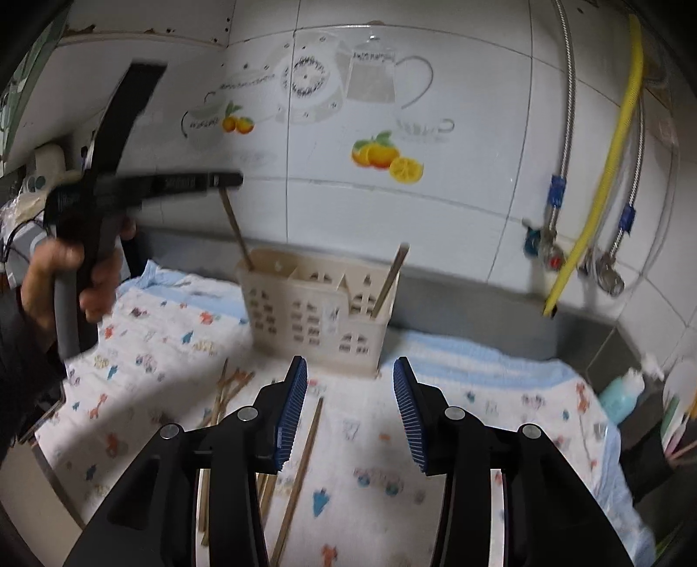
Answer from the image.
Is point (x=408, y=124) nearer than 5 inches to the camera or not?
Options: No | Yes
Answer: No
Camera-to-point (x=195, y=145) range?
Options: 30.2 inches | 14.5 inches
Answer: 14.5 inches
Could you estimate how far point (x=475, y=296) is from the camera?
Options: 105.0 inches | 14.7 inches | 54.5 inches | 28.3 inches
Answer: 14.7 inches
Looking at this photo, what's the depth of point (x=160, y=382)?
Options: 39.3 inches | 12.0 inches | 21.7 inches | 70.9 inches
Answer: 12.0 inches
